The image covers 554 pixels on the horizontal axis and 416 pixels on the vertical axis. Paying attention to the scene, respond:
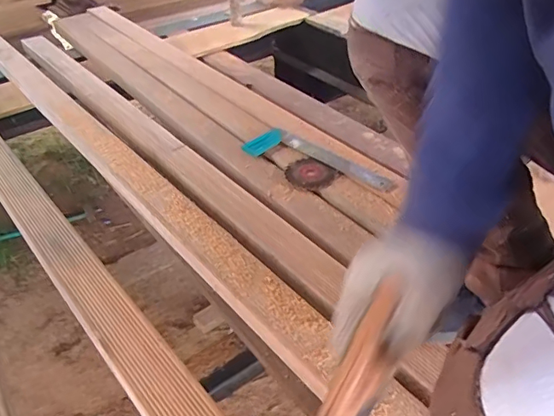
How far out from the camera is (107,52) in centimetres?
145.9

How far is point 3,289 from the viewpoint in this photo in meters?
2.086

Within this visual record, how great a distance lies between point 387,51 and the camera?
528 millimetres

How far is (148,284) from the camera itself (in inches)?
81.71

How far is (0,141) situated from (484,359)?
1.160 m

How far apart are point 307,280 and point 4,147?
30.63 inches

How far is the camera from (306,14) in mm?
1830

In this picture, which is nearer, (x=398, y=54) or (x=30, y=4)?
(x=398, y=54)

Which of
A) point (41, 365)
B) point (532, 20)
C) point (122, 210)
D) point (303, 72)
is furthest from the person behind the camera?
point (122, 210)

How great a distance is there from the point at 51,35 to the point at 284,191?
1679 millimetres

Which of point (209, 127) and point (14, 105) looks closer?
point (209, 127)

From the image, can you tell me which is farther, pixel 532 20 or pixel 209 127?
pixel 209 127

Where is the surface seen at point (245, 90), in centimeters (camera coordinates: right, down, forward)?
(-8.9, -32.5, 135.2)

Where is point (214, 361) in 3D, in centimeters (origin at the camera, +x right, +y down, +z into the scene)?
(-10.1, 24.9, 79.0)

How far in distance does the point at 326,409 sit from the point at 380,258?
13.5 centimetres

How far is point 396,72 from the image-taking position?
50.7 cm

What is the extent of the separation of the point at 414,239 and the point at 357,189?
506 millimetres

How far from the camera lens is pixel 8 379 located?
171.3 cm

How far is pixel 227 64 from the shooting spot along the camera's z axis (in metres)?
1.543

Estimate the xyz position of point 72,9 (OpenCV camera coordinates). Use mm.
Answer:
(-990, -957, 2359)

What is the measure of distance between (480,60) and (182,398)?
0.486m

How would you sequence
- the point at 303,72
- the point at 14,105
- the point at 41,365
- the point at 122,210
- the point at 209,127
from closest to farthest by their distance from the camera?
the point at 209,127 → the point at 14,105 → the point at 41,365 → the point at 303,72 → the point at 122,210

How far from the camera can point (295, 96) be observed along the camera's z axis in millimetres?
1355
